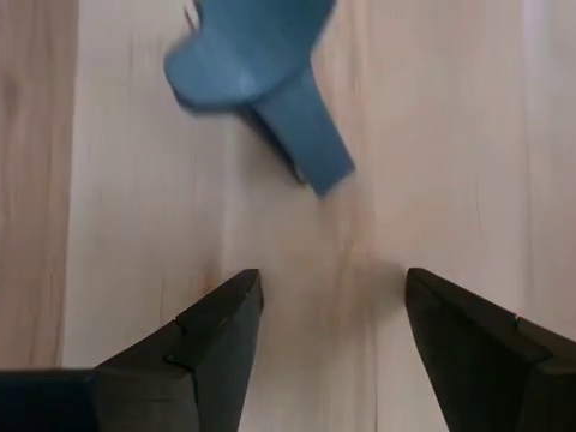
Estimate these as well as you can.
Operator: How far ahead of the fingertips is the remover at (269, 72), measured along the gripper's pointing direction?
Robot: about 0.4 inches
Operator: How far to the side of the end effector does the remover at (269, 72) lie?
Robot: left 0.8 inches
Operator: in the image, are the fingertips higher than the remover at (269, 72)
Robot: no
